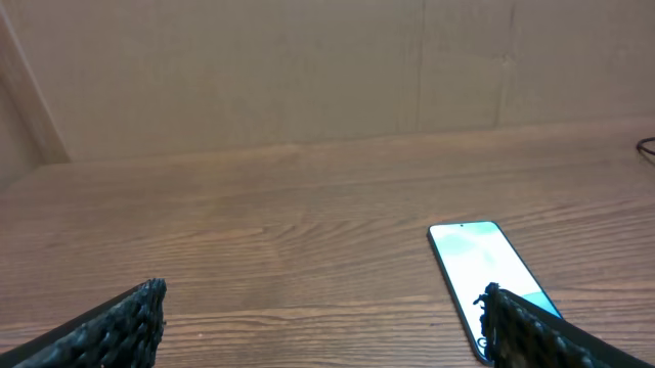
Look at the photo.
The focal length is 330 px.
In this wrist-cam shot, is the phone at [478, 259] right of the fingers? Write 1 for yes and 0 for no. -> 1
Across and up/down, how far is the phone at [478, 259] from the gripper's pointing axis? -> right: 14.5 cm, down: 13.3 cm
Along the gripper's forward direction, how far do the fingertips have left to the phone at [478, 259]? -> 18.4 cm
